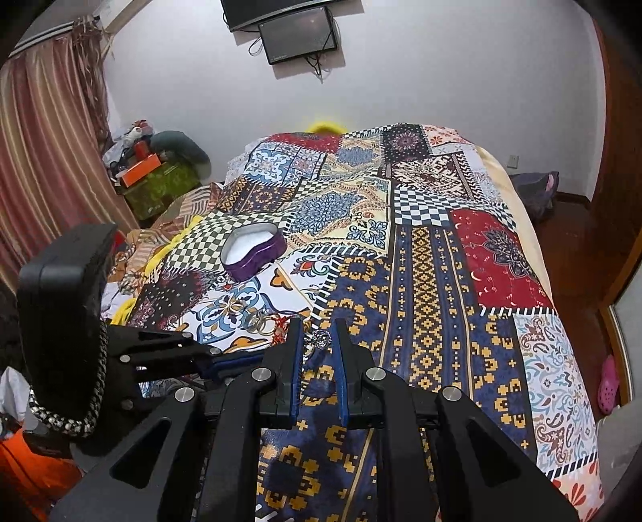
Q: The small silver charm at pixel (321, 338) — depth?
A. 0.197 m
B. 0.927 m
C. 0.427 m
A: A
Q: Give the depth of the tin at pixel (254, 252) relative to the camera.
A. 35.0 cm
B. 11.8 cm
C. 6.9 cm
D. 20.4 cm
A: A
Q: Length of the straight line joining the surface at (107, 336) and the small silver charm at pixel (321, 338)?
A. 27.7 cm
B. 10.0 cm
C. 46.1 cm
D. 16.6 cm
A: D
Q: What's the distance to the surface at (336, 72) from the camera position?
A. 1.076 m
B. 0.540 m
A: A
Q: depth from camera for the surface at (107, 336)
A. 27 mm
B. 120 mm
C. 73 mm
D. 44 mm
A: B
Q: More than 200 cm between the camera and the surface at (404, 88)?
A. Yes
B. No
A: B
